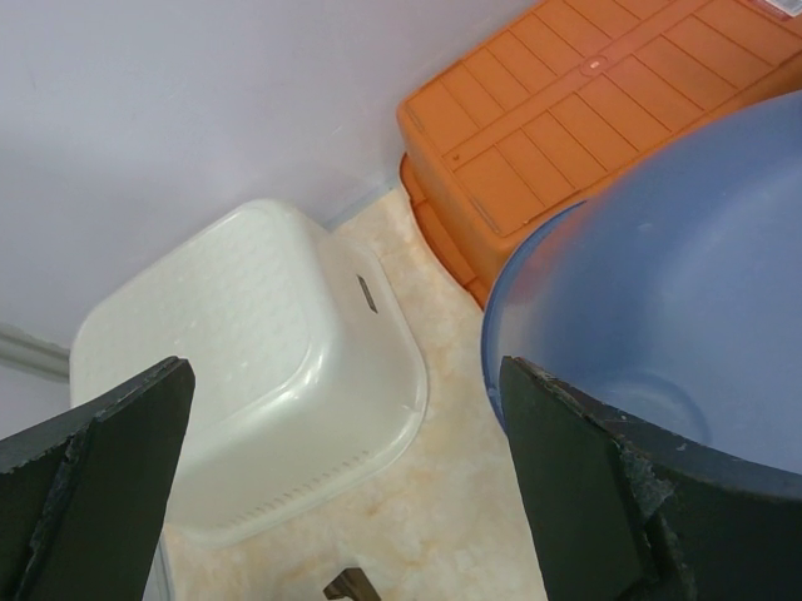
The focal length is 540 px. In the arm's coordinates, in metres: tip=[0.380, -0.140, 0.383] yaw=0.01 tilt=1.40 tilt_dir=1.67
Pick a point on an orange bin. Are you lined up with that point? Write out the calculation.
Orange bin: at (605, 74)
Spot straight below the gripper: (530, 502)
Gap right in the image ≈ 0.117 m
Gap up in the image ≈ 0.327 m
Image right, in the arm's axes = (cos(yaw), sin(yaw)) = (cos(0.01), sin(0.01)) = (1.000, 0.010)
Image up, in the arm's axes = (-sin(yaw), cos(yaw)) = (-0.010, 1.000)
Move = gap right * image right + gap up * image up = 0.117 * (1.000, 0.010) + 0.327 * (-0.010, 1.000) = (0.114, 0.328) m
New position = tip + move = (0.380, -0.140) + (0.114, 0.328) = (0.494, 0.188) m
Distance to move = sqrt(0.114^2 + 0.328^2) = 0.347 m
Lined up (within 0.02 m)? 0.347 >= 0.02, so no
